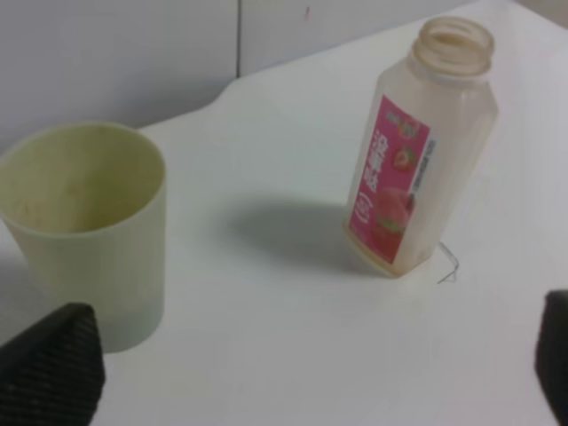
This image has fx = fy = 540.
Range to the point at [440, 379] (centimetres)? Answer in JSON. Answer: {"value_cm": 31.4}
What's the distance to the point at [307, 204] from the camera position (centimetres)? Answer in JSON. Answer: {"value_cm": 41.2}
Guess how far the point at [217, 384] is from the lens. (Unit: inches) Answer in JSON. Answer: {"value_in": 11.5}
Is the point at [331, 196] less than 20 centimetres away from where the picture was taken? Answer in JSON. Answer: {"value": false}
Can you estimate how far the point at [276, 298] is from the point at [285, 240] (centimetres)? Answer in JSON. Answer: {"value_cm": 5.3}
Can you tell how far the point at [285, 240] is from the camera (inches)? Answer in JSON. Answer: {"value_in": 15.0}
